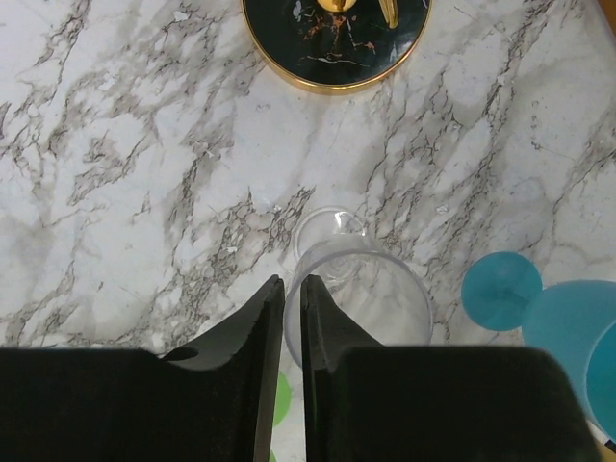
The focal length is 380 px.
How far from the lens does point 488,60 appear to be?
0.32 meters

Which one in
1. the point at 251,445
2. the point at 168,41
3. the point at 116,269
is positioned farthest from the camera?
the point at 116,269

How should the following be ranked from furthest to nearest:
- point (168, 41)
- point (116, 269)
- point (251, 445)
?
point (116, 269) → point (168, 41) → point (251, 445)

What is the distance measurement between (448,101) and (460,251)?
0.13 metres

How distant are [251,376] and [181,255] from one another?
29.4 cm

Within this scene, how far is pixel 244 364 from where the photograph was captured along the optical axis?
0.227 feet

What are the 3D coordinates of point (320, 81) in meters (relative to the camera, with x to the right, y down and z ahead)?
(0.007, -0.126, 0.307)

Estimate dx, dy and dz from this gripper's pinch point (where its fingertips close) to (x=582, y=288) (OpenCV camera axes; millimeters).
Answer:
(167, 12, 71)

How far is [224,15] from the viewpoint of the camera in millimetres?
320

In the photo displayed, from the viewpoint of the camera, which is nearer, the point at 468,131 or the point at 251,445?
the point at 251,445

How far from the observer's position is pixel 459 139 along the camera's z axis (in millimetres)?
331

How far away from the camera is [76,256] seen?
1.126ft

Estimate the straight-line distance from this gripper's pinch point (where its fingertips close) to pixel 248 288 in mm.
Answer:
206

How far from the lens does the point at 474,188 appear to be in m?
0.34

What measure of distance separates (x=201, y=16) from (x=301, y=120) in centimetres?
12.2

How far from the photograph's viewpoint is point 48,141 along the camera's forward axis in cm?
33.2

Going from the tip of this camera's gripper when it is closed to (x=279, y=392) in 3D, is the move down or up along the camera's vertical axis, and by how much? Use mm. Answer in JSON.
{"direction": "down", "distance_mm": 129}

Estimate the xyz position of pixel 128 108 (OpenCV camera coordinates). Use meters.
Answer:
(-0.161, -0.112, 0.329)

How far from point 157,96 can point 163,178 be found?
0.07m

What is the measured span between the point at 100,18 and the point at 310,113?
19.7 cm

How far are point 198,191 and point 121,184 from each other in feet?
0.23

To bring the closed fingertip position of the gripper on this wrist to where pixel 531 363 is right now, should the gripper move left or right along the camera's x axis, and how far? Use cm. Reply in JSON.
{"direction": "right", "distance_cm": 2.7}

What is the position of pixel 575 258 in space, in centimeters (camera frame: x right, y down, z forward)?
(24.2, 2.0, 34.3)

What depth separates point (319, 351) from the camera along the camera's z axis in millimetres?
77

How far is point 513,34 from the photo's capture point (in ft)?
1.05

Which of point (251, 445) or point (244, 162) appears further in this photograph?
point (244, 162)
